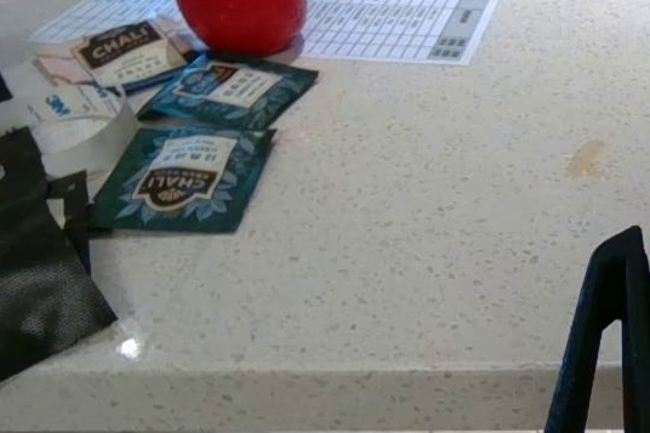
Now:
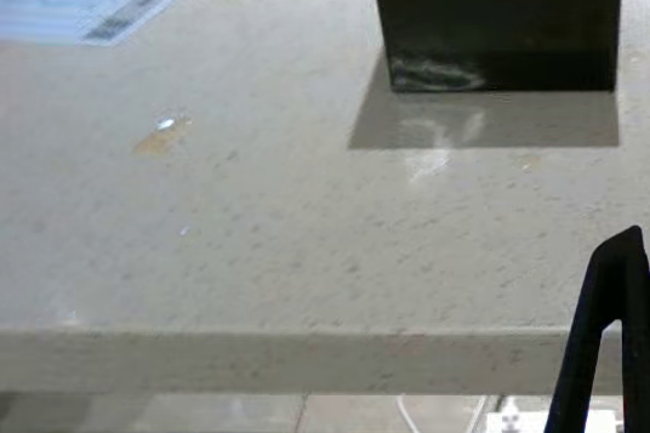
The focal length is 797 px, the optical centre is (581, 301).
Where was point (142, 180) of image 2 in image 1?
[601, 205]
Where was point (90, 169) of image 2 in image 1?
[538, 194]
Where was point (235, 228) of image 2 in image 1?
out of view
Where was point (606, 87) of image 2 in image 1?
out of view
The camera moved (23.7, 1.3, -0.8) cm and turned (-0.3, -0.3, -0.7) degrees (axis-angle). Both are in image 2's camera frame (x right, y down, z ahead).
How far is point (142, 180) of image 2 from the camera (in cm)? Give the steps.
Match in image 1: (601, 205)
Lens distortion: small
Corrected for the turn = (601, 205) rotated by (0.3, 0.3, 0.7) degrees = (606, 201)
Shift in x = 606 - 142 = 464 px
Pixels from centre = 606 - 581 = 25 px
Depth = (focal length × move right - pixels from centre × move ahead) / shift = (797 × 23.7 - 25 × (-0.8)) / 464 = (18888.9 - (-20)) / 464 = 18908.9 / 464 = 40.8 cm
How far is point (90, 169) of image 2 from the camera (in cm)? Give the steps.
Match in image 1: (538, 194)
Lens distortion: small
Corrected for the turn = (538, 194) rotated by (0.3, 0.3, 0.7) degrees = (543, 189)
Shift in x = 543 - 90 = 453 px
Pixels from centre = 543 - 581 = -38 px
Depth = (focal length × move right - pixels from centre × move ahead) / shift = (797 × 23.7 - (-38) × (-0.8)) / 453 = (18888.9 - 30.4) / 453 = 18858.5 / 453 = 41.6 cm
